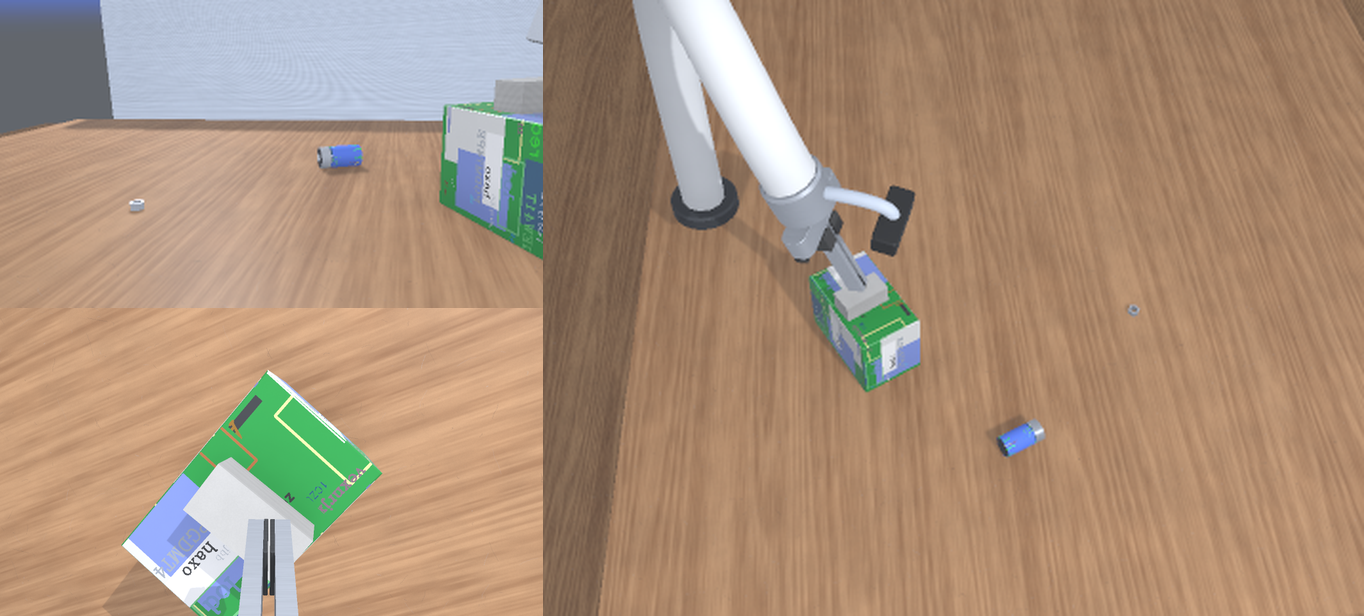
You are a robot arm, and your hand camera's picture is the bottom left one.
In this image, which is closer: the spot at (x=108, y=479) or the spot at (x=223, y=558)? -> the spot at (x=223, y=558)
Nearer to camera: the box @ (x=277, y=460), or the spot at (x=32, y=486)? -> the box @ (x=277, y=460)
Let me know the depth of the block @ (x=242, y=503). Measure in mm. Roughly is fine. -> 167 mm
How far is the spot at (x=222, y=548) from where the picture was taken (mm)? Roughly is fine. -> 198 mm
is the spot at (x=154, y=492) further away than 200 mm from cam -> yes
